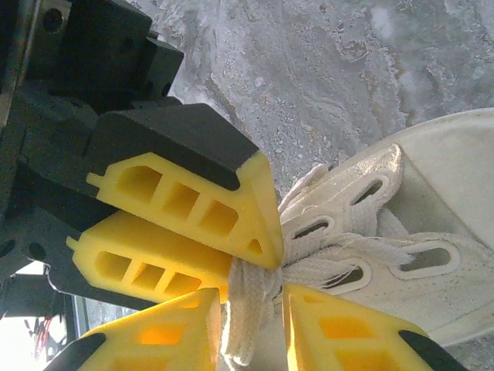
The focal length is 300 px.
### The distance from the gripper fingertips to the shoe is what? Tell me briefly.
About 0.068 metres straight-line.

